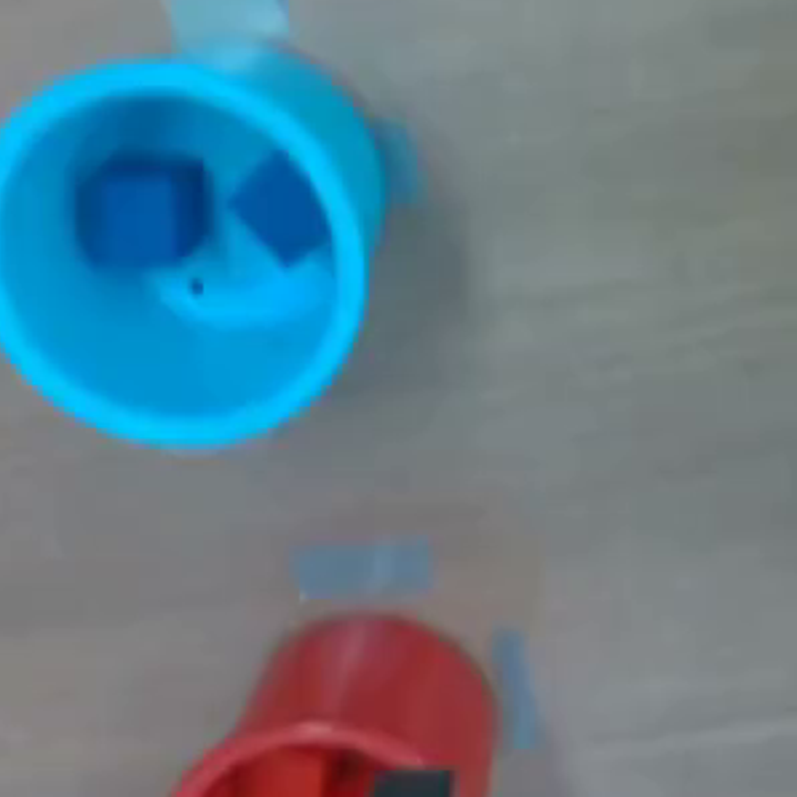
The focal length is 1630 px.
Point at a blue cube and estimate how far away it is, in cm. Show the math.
Pixel: (140, 201)
Opposite edges: (78, 211), (207, 211)
Apparent size = 207 − 78 = 129 px
Actual size ≈ 3.4 cm
Depth = focal length × actual size / apparent size = 1630 × 3.4 / 129 = 43.0 cm
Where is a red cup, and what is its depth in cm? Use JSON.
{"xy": [365, 696], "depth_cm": 47.3}
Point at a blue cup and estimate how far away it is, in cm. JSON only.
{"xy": [188, 357], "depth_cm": 46.2}
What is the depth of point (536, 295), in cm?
48.3
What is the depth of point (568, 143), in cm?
46.7
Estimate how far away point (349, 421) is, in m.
0.500
